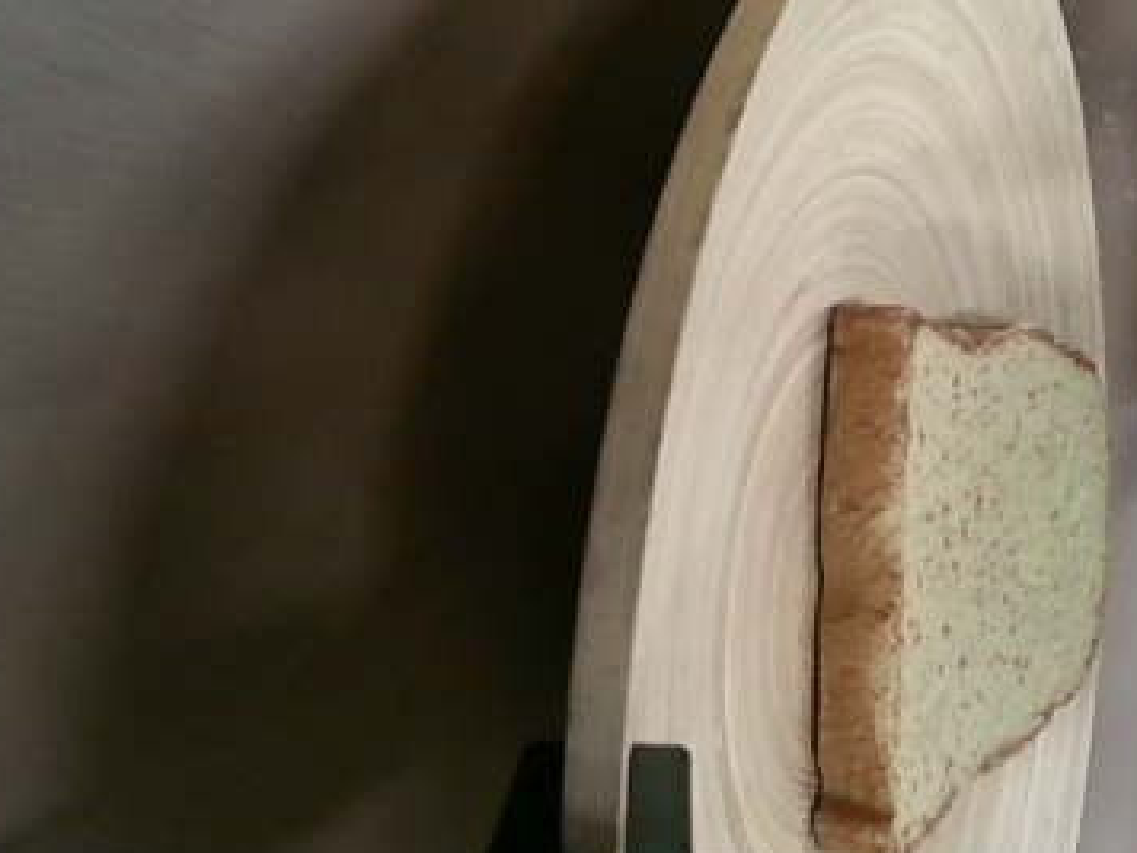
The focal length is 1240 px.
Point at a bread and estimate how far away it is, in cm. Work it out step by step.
Pixel: (966, 448)
Endpoints: (956, 792), (967, 326)
Size in pixels = √((967 - 956)² + (792 - 326)²) = 466 px
Actual size ≈ 9.8 cm
Distance = focal length · actual size / size in pixels = 1240 · 9.8 / 466 = 26.1 cm
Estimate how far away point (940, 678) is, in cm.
24.8
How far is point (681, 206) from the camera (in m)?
0.153
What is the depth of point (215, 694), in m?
0.159
